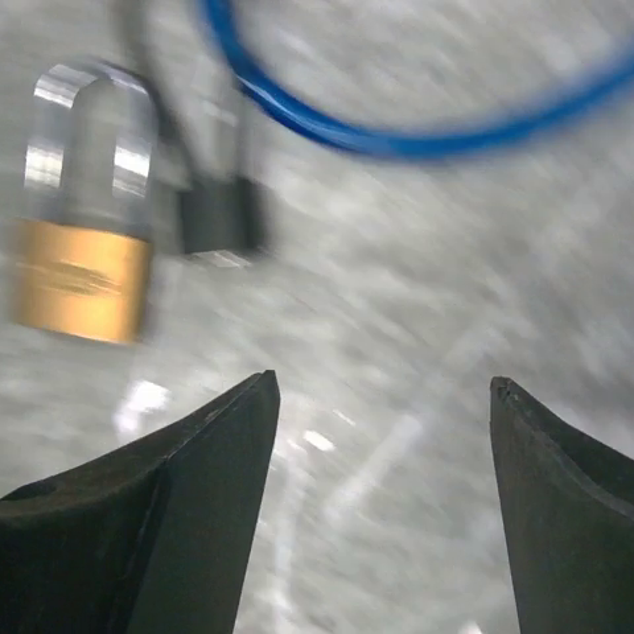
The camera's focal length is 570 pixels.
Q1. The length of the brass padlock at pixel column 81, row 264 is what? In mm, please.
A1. ~118 millimetres

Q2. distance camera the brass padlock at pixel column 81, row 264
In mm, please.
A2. ~238 millimetres

